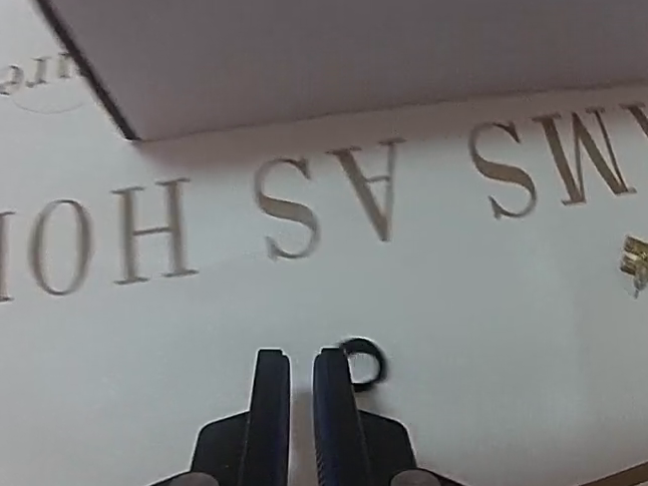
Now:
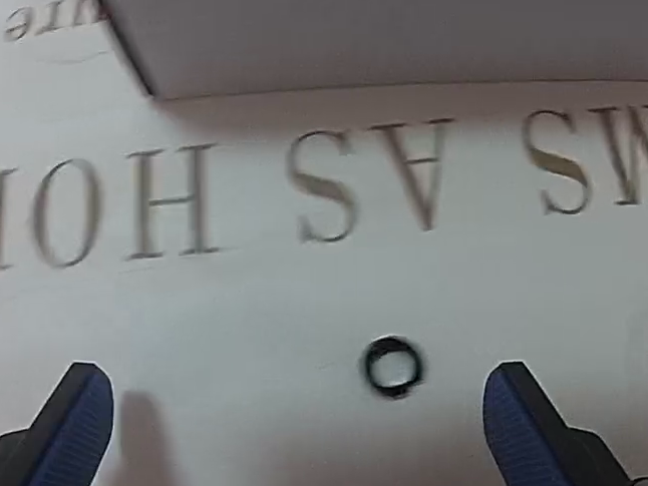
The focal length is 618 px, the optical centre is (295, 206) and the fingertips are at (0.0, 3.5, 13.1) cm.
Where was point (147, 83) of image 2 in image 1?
[126, 128]
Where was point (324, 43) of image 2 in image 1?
[277, 80]
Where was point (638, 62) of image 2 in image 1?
[577, 70]
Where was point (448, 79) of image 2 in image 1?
[399, 102]
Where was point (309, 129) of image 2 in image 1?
[273, 158]
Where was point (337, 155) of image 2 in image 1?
[299, 180]
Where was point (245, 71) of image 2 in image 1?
[211, 111]
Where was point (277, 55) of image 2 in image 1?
[237, 94]
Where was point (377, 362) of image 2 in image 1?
[345, 362]
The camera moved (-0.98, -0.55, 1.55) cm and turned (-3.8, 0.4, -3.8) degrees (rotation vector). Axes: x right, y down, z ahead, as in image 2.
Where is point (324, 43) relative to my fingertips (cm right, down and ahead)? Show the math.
Match in image 1: (277, 80)
Lens distortion: small
Corrected for the turn = (277, 80) rotated by (3.8, -0.4, 3.8) degrees = (282, 36)
Disparity in x = 282 - 324 = -42 px
Pixels from centre = 282 - 295 = -13 px
Depth = (focal length * move right - pixels from centre * move ahead) / disparity = (618 * (-0.98) - (-13) * 1.55) / (-42) = (-605.64 - (-20.15)) / (-42) = -585.49 / (-42) = 13.9 cm
Right of the camera = (x - centre x) * depth / focal length = (324 - 295) * 13.9 / 618 = 0.7 cm
Down from the camera = (y - centre y) * depth / focal length = (43 - 206) * 13.9 / 618 = -3.7 cm
Offset = (right, down, depth) - fingertips = (0.7, -3.7, 13.9) - (0.0, 3.5, 13.1) = (0.7, -7.2, 0.8) cm
If I closed now, would that point be between the fingertips? no
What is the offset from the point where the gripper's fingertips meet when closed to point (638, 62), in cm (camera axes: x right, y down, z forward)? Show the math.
Match in image 1: (577, 70)
Lens distortion: too large to triangulate
Depth by eye ~ 14.2 cm
Right of the camera ~ 9.1 cm
Down from the camera ~ -3.8 cm
Offset = (right, down, depth) - fingertips = (9.1, -3.8, 14.2) - (0.0, 3.5, 13.1) = (9.1, -7.3, 1.1) cm
If I closed now, would that point be between the fingertips? no
